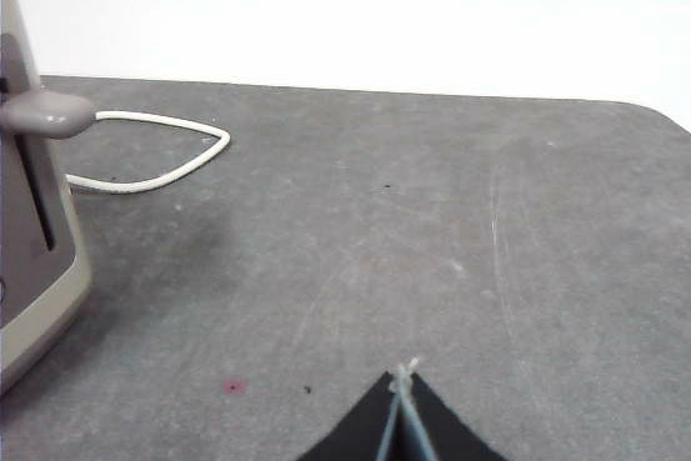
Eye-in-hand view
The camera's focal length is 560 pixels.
Query: what's the side-to-side gap from the fingers to the grey lever
[A] right by 14.2 cm [B] left by 14.2 cm
Result: [B]
Query: Relative to the claw's center line in the wrist camera, how far up or down is the grey lever?
[A] down by 5.1 cm [B] up by 5.1 cm
Result: [B]
Query: From the tips of the fingers, how far forward along the approach axis is the grey lever?
[A] 22.9 cm [B] 5.5 cm [C] 11.2 cm [D] 2.7 cm
Result: [C]
